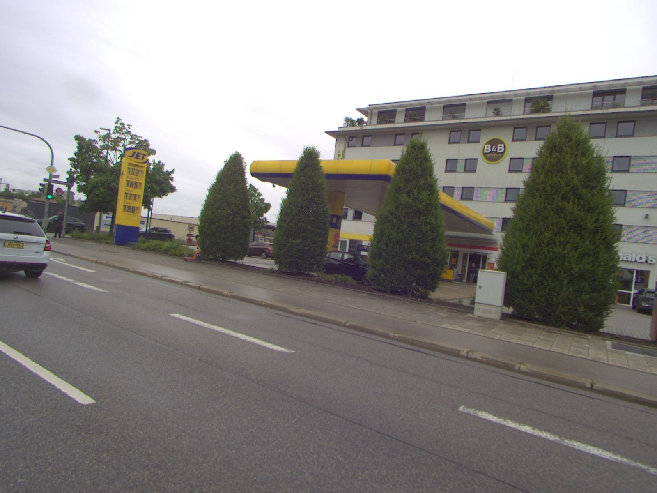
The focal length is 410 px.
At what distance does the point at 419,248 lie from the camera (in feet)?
46.4

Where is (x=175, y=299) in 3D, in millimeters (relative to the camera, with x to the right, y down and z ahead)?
(-3681, 1227, 9851)

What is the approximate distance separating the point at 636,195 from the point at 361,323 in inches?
1308

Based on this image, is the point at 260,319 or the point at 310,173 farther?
the point at 310,173

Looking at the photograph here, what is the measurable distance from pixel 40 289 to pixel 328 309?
20.9ft

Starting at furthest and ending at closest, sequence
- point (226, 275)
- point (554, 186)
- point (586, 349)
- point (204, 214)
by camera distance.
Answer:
1. point (204, 214)
2. point (226, 275)
3. point (554, 186)
4. point (586, 349)

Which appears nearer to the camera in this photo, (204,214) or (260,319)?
(260,319)

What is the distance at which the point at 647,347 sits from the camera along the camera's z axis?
990 cm

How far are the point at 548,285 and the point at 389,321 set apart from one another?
4970 mm

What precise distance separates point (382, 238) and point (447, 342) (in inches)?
269

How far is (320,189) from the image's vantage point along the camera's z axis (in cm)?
1762

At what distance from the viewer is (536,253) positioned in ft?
38.1

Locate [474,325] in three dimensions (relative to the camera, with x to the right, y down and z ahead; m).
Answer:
(3.82, 1.99, 10.43)

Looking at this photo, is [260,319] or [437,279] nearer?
[260,319]

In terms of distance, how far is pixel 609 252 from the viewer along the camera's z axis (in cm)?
1137

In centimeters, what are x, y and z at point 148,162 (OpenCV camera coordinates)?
(-1283, -576, 2949)

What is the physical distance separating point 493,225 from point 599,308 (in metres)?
24.7

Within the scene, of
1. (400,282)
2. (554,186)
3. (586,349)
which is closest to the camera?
(586,349)

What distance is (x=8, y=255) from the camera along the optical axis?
8.19 m

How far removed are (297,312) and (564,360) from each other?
19.4 ft

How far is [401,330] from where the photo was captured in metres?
9.00

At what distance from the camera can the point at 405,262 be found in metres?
14.2

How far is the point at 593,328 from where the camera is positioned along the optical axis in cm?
1106
